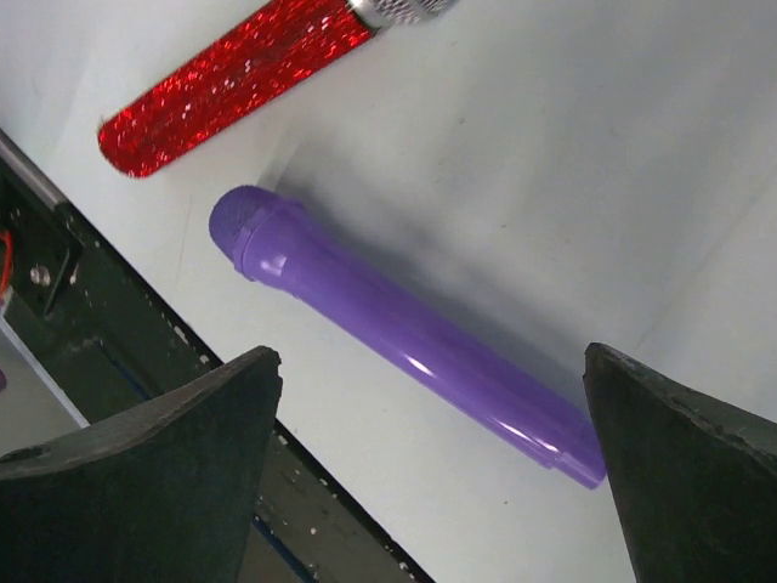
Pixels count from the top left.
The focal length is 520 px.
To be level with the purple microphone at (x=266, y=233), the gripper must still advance 4.1 inches.
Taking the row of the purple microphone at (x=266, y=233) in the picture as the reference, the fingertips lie below it.
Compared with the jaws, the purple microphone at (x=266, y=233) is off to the left.
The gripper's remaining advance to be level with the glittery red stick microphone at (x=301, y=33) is 6.8 inches.
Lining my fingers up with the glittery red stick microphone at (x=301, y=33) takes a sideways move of 2.5 inches left.
